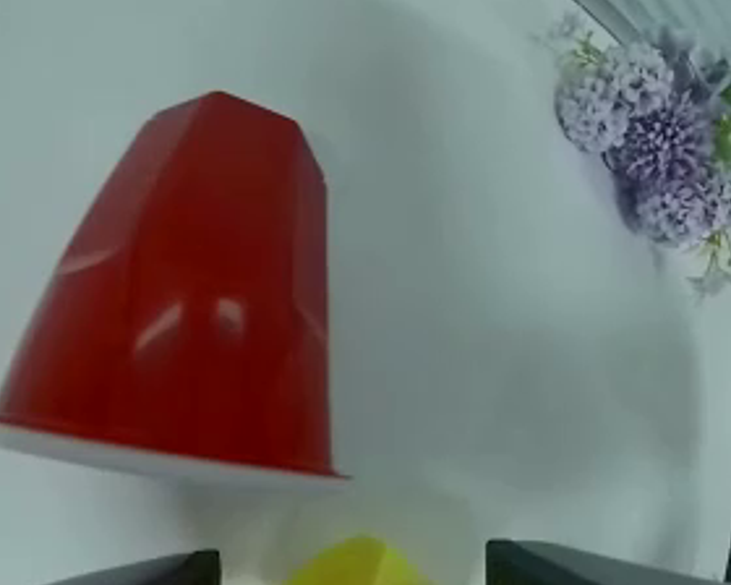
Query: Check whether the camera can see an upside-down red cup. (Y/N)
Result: Y.
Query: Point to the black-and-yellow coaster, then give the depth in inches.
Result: No black-and-yellow coaster in this image.
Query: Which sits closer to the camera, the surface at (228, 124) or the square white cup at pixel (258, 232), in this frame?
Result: No square white cup in view.
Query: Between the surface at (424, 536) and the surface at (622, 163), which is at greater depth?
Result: The surface at (622, 163).
